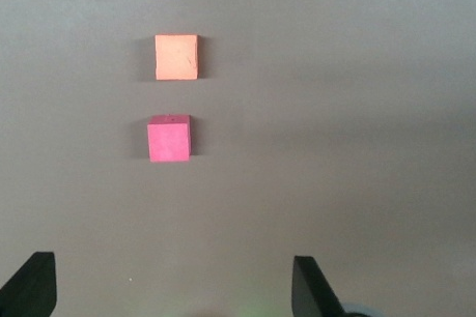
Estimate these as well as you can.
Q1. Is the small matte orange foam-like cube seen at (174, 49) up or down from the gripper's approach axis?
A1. up

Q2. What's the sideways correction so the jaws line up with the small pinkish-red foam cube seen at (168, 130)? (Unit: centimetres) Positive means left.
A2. 3.8

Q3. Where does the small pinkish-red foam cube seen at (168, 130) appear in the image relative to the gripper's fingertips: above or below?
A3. above

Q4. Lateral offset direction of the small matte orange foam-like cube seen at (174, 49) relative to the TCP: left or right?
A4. left

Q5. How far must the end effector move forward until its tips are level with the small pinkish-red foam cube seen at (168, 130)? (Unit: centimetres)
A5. 44.0

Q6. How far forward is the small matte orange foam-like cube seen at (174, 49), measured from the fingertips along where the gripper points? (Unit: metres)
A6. 0.420

